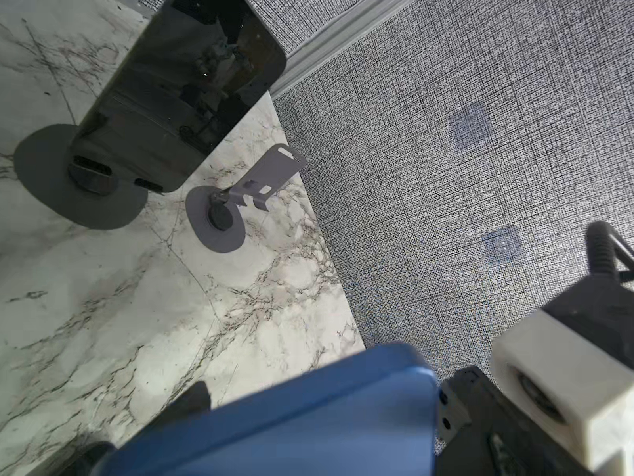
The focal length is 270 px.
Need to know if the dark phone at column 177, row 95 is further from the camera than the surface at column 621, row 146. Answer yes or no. no
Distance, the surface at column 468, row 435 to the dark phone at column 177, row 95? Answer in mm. 233 mm
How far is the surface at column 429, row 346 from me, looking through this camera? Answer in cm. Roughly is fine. 60 cm
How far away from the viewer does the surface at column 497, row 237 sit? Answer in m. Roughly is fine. 0.51 m
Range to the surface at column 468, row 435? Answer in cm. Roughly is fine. 9 cm
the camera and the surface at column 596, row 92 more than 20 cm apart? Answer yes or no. yes
